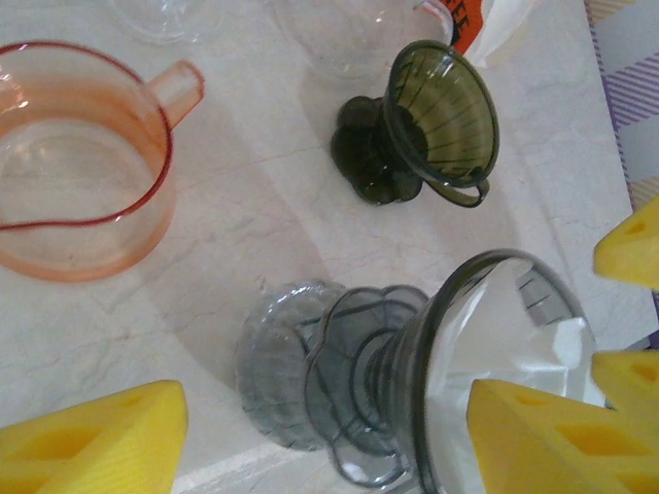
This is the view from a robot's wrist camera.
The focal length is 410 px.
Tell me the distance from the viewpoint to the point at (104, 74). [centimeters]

Around 18.2 centimetres.

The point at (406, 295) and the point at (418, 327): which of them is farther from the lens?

The point at (406, 295).

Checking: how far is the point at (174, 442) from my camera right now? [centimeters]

Around 8.6 centimetres.

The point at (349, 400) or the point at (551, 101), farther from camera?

The point at (551, 101).

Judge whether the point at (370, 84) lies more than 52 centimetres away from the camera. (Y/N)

N.

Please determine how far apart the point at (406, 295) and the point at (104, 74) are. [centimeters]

Around 17.7 centimetres.

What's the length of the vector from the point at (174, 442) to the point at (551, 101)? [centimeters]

Around 58.4 centimetres.

